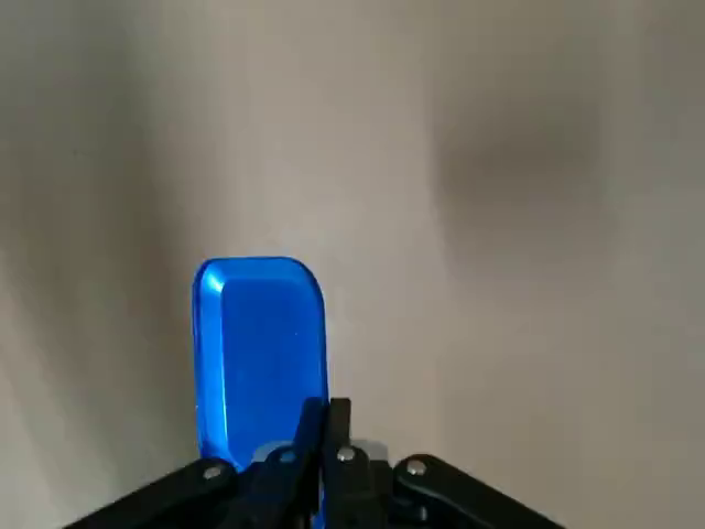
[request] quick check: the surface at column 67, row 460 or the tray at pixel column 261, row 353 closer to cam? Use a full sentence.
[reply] Checking the surface at column 67, row 460 against the tray at pixel column 261, row 353, the one with less depth is the tray at pixel column 261, row 353.
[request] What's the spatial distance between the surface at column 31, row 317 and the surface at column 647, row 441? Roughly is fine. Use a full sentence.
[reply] distance from the surface at column 31, row 317 to the surface at column 647, row 441 is roughly 64 cm
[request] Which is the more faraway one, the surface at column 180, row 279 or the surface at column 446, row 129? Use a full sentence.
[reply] Between the surface at column 446, row 129 and the surface at column 180, row 279, the one that lies farther from the camera is the surface at column 180, row 279.
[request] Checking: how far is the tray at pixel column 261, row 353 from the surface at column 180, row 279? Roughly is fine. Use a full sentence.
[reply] The direct distance between the tray at pixel column 261, row 353 and the surface at column 180, row 279 works out to 29 cm.
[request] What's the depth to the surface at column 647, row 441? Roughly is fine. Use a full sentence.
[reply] Measured from the camera, the surface at column 647, row 441 is 31 cm away.
